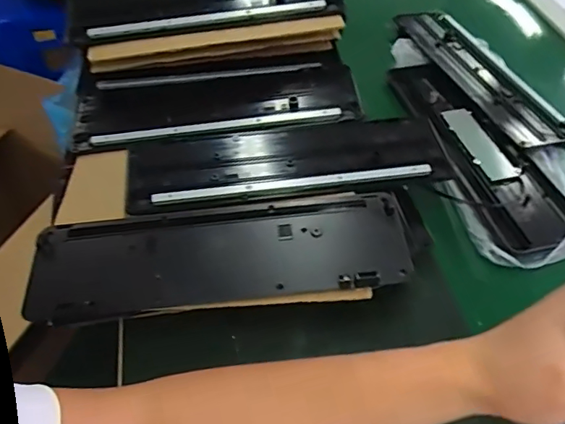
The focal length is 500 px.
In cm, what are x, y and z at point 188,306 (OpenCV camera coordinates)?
(-8.6, 8.6, 45.3)

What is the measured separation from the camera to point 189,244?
1.606 ft

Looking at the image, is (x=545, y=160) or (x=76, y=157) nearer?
(x=76, y=157)

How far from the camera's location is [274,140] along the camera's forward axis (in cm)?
57.7

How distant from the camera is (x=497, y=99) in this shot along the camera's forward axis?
2.357 ft

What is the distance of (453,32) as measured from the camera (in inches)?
32.21

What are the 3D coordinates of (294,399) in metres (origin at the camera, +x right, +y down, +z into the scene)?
(0.008, 0.124, 0.328)

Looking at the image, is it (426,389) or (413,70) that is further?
(413,70)

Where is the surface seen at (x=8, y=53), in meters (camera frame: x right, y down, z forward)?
(-0.728, -0.420, 1.318)

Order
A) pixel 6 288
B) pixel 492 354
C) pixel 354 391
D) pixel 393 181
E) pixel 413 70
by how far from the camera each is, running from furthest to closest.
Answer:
1. pixel 6 288
2. pixel 413 70
3. pixel 393 181
4. pixel 354 391
5. pixel 492 354

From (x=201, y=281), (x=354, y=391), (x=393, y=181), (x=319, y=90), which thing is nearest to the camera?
(x=354, y=391)

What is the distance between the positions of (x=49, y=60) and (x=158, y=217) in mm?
1034

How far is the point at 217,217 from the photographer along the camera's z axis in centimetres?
50.6

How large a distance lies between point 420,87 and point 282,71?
0.23 meters

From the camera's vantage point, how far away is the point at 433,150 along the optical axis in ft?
1.82

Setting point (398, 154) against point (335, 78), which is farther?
point (335, 78)

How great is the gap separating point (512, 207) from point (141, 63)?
1.609 feet

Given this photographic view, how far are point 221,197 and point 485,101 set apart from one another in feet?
1.42

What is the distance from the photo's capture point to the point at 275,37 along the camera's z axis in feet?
2.04

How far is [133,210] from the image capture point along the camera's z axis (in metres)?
0.51

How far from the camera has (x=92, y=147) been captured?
594mm

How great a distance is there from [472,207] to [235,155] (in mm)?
282

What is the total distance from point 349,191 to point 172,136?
22.1 cm
